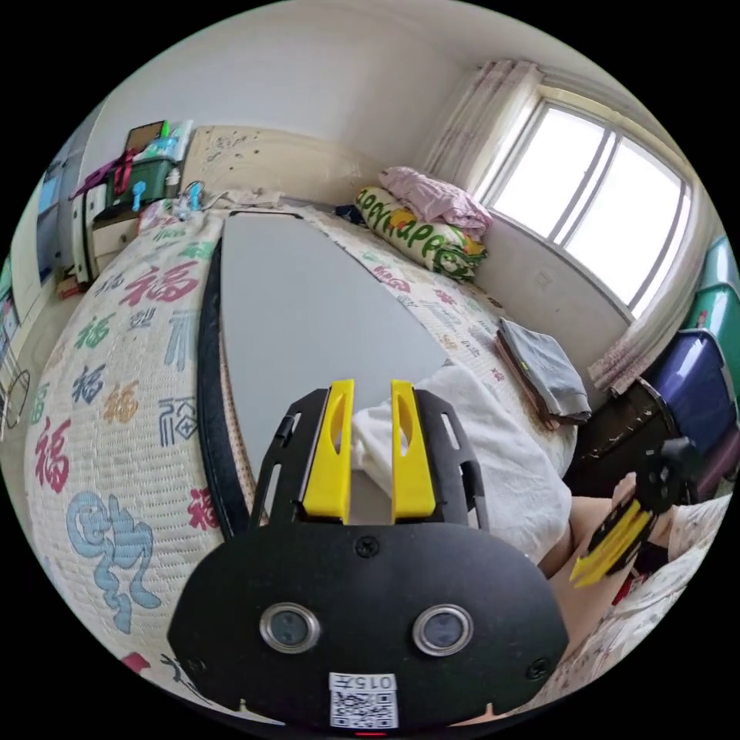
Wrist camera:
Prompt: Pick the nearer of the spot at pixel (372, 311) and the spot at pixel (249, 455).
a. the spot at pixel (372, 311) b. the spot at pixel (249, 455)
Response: b

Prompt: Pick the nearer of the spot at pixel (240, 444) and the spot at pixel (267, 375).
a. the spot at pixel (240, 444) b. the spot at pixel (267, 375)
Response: a

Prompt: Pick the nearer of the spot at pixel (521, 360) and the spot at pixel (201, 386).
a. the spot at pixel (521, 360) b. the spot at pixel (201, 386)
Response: b

